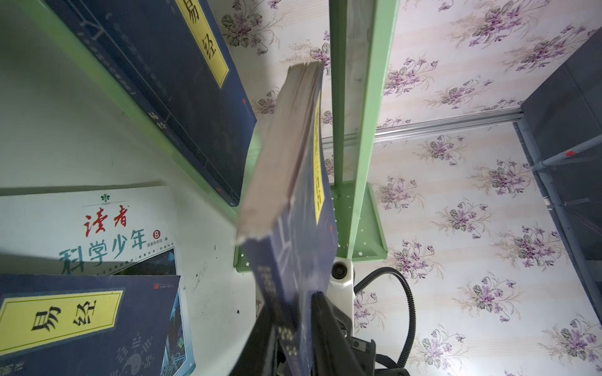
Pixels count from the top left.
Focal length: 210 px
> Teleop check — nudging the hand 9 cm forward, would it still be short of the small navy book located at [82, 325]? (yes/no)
No
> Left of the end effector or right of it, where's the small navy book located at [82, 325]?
Left, as far as I can tell.
